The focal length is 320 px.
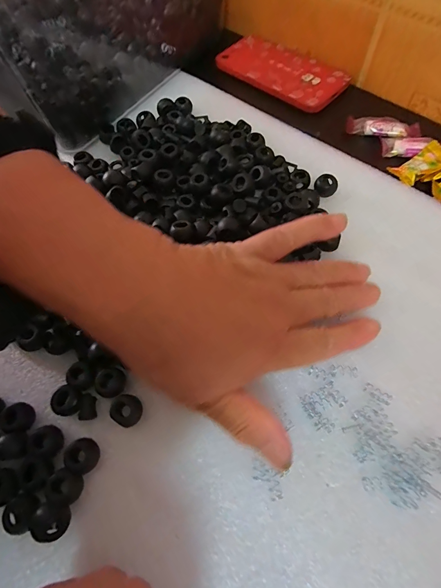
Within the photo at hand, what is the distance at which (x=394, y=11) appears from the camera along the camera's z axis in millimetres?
277

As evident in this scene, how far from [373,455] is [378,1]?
36.5 cm

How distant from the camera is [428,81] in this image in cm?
29.5

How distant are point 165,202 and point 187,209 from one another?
2.1 centimetres

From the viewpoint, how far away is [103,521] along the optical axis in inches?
6.58

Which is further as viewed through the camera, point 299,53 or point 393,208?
point 299,53

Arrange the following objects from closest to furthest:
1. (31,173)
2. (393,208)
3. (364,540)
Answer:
(31,173) → (364,540) → (393,208)

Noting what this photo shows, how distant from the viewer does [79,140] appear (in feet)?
0.96

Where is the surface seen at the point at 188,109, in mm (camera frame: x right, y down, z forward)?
(-31, -179, 311)

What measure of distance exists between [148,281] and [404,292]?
173 millimetres

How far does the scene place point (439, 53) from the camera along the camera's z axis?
276 millimetres

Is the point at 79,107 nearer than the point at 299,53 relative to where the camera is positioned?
Yes

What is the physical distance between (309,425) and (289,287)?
8.1cm

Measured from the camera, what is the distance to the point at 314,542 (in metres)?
0.16

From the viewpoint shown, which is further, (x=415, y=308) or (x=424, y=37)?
(x=424, y=37)

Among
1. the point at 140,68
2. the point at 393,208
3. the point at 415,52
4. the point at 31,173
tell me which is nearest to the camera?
the point at 31,173

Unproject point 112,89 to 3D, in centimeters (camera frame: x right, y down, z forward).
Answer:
(-10.2, -19.2, 30.0)

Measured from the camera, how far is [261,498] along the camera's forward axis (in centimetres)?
17.0

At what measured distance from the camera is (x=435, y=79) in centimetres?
29.1

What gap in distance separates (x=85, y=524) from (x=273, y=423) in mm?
112

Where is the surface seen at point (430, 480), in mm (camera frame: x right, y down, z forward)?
(110, 97, 167)

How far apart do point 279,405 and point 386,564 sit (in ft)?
0.28

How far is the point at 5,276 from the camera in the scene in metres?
0.13
